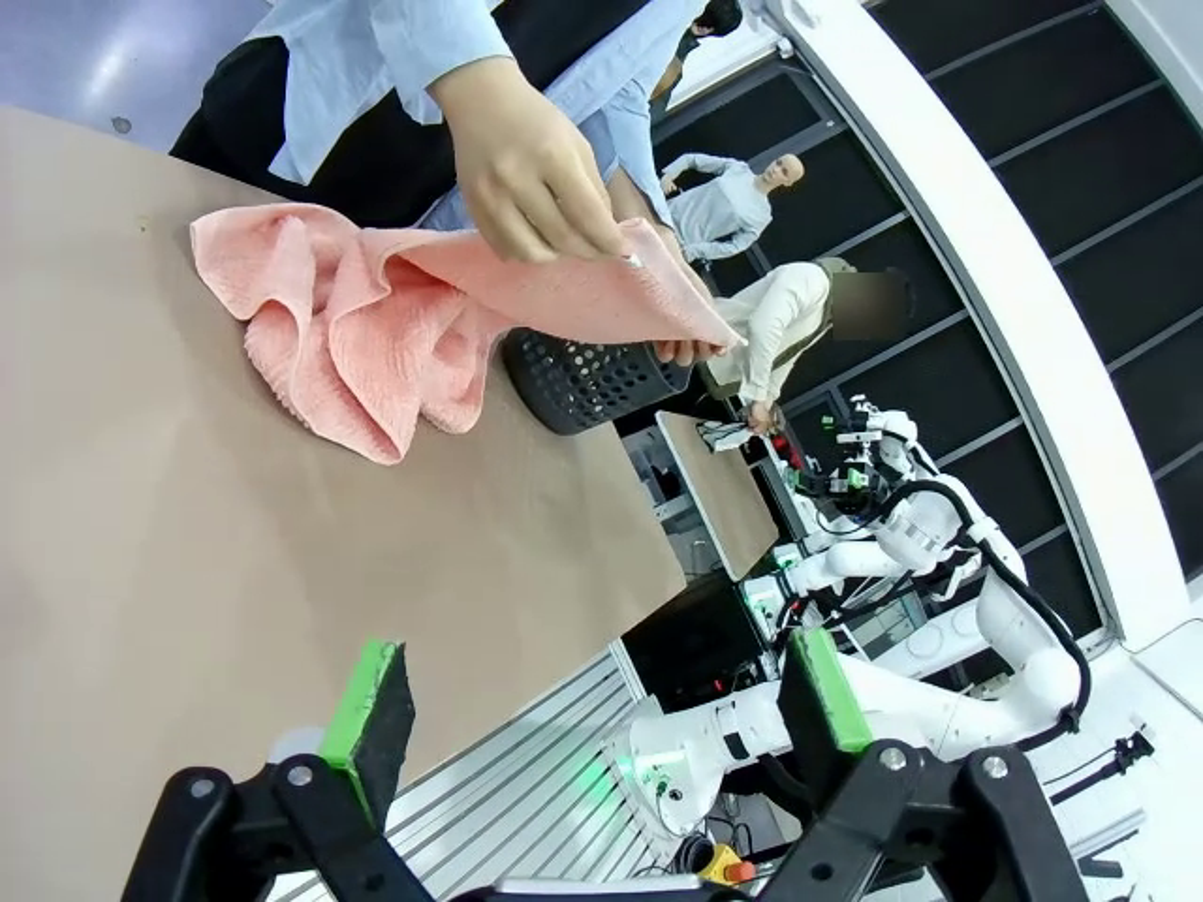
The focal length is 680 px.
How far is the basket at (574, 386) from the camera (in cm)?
97.1
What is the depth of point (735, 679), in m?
2.107
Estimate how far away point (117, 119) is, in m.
1.481
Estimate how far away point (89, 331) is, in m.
0.372
